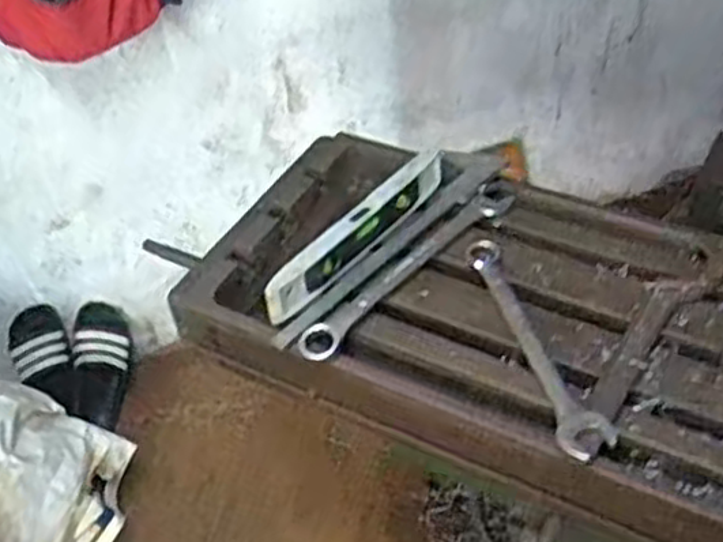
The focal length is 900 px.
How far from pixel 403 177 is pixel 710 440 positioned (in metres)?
0.329

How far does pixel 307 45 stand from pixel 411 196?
2.959 feet

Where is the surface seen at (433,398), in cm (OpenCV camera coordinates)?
(5.4, 9.5, 67.4)

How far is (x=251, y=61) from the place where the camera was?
159.1 centimetres

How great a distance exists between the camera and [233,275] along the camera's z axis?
30.04 inches

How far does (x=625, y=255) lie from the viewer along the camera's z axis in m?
0.765

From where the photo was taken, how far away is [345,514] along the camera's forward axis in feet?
5.181

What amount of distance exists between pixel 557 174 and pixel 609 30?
34.8 cm

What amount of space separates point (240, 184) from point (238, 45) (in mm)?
306

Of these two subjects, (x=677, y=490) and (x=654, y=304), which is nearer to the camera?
(x=677, y=490)

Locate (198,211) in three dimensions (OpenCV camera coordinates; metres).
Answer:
(-0.321, -0.116, 1.759)

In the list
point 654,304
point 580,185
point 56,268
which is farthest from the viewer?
point 580,185

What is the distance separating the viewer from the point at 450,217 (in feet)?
2.627

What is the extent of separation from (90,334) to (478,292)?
1.251 metres

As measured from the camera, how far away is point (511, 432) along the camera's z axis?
650 mm

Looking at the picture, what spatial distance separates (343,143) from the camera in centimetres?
89.9

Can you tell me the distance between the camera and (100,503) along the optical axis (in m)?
1.523

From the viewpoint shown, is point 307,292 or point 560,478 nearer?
point 560,478

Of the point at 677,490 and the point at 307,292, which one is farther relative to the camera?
the point at 307,292

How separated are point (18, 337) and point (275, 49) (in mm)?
757

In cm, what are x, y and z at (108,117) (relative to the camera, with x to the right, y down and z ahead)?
(-44.6, -27.0, 157.3)

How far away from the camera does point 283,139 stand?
1.747m

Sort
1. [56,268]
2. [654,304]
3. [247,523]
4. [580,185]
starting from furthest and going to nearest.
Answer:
[580,185] > [56,268] > [247,523] > [654,304]
